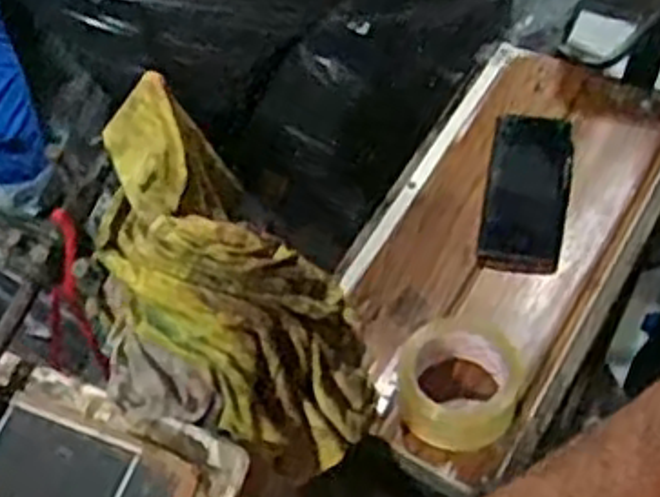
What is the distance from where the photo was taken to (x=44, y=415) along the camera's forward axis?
0.748 meters

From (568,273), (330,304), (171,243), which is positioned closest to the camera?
(171,243)

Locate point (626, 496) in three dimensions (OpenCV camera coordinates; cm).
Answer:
(9.4, 7.8, 34.0)

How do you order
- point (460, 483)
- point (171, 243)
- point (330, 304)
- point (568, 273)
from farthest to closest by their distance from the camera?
point (568, 273) → point (460, 483) → point (330, 304) → point (171, 243)

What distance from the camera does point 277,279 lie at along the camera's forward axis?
2.423 feet

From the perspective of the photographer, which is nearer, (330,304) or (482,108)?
(330,304)

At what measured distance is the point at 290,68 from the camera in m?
1.308

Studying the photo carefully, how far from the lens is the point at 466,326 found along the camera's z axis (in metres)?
0.937

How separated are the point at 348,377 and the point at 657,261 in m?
0.984

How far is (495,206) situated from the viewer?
1.054m

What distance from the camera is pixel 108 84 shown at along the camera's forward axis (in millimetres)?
1294

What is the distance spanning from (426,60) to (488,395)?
0.487m

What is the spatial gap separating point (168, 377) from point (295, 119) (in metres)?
0.691

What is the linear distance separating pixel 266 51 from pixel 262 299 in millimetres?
626

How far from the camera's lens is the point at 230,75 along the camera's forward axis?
4.330ft

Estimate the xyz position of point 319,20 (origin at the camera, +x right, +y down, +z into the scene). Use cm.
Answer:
(-1.3, -27.0, 123.8)

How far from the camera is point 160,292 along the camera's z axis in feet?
2.361

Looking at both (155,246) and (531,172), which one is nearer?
(155,246)

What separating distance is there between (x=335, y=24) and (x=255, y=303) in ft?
1.973

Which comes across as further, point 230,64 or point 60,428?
point 230,64

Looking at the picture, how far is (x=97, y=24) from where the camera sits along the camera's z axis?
1.244 m

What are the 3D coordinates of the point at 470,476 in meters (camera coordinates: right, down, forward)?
(0.118, 0.192, 0.902)

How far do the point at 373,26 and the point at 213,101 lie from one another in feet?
0.804
